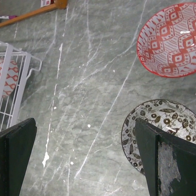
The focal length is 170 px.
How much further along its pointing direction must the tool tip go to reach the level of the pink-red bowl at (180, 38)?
18.8 cm

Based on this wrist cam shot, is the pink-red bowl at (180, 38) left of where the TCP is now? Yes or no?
no

